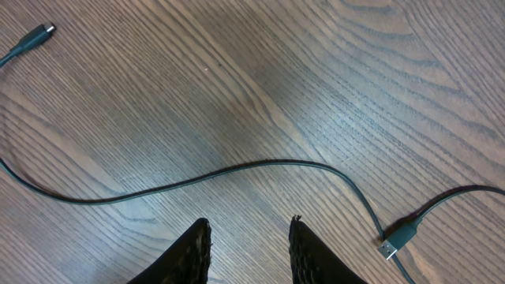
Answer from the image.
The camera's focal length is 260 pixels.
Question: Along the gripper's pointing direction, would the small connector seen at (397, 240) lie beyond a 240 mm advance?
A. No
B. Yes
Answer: A.

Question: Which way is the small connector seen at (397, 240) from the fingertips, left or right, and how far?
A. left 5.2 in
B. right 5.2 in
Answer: B.

